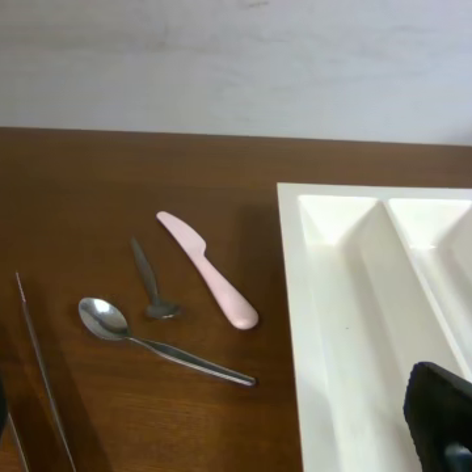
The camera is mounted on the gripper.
If the image were flipped top-to-bottom, would the spoon seen at 104,320 lie to the left or right of the thin metal utensil seen at 19,446?
=> right
Would a gripper moving from the thin metal utensil seen at 19,446 to the spoon seen at 104,320 need to go rightward in the frame?
=> yes
